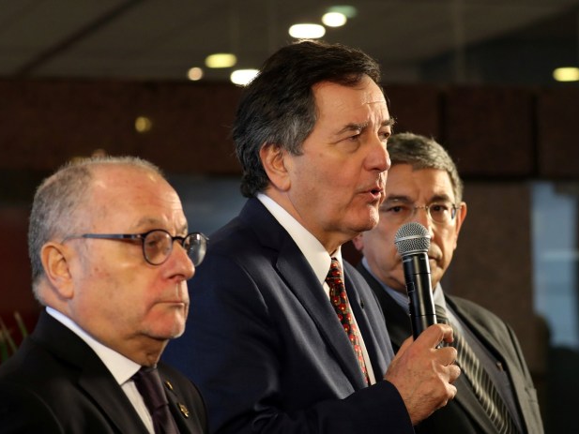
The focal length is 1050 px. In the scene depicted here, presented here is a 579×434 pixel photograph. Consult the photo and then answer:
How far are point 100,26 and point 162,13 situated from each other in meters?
0.35

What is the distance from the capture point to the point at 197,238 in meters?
1.95

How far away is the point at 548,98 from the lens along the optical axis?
6.27m

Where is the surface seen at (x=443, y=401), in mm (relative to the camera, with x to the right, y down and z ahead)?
(328, 395, 2235)

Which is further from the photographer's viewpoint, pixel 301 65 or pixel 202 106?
pixel 202 106

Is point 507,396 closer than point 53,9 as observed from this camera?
Yes

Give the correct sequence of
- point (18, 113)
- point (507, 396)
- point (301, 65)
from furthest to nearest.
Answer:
point (18, 113)
point (507, 396)
point (301, 65)

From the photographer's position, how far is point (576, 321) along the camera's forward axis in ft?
21.1

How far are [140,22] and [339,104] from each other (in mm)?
3483

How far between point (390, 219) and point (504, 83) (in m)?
3.59

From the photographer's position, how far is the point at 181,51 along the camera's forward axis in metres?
5.79

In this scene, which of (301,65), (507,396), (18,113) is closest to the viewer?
(301,65)

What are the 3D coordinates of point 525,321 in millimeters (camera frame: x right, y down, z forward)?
(1413, 628, 6257)

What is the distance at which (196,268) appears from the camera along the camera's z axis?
7.69 feet

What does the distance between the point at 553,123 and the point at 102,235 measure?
4.86 m

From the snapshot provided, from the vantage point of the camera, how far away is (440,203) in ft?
9.94

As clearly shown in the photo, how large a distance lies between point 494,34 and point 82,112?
8.24 ft

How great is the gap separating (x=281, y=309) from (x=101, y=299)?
57cm

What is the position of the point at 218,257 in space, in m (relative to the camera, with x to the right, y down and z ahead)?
(-0.16, 0.09, 2.35)

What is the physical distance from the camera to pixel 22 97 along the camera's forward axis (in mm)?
5512

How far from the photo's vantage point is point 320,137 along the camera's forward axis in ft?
8.16

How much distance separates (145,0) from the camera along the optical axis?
5.75m

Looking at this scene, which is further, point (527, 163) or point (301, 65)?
point (527, 163)
